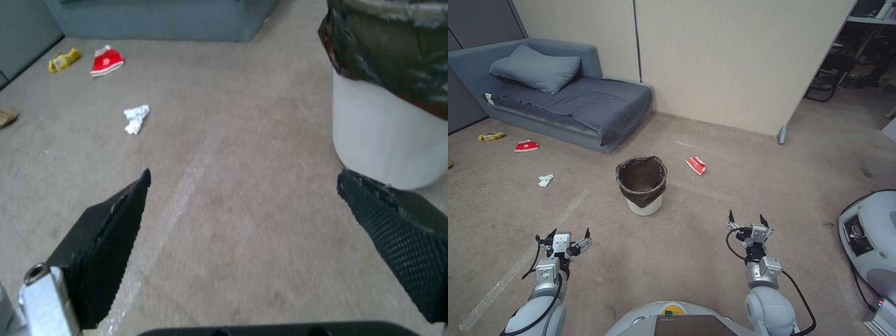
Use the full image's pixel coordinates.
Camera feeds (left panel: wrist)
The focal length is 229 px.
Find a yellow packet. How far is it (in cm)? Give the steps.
Location: (64, 59)
Opposite edges: (48, 69), (80, 52)
Span in the image = √((80 − 48)² + (69 − 52)²) = 36 px
Real span ≈ 19.5 cm
Distance from the camera = focal length × real span ÷ span in the image = 229 × 19.5 ÷ 36 = 124.0 cm
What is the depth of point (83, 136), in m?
0.829
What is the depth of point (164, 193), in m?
0.575
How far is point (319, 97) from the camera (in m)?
0.607
